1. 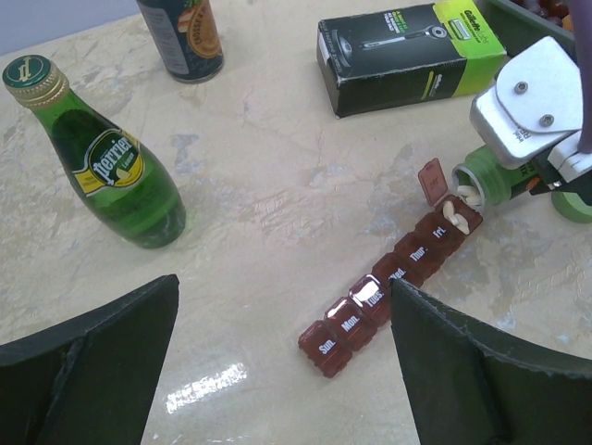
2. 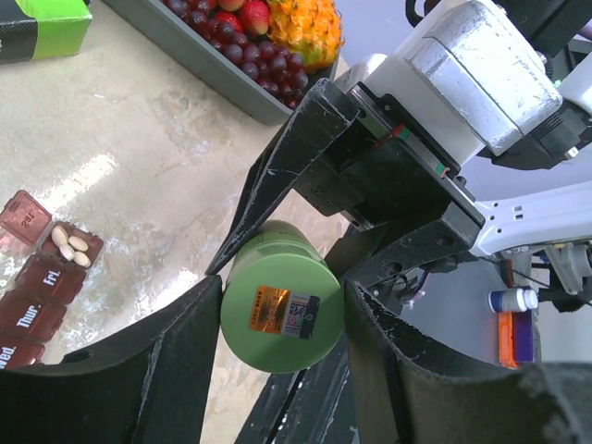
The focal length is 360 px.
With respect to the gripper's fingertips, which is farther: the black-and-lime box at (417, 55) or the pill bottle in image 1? the black-and-lime box
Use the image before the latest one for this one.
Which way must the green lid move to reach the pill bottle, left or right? right
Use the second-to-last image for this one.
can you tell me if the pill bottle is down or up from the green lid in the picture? down
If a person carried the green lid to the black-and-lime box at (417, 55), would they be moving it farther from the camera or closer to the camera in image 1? farther
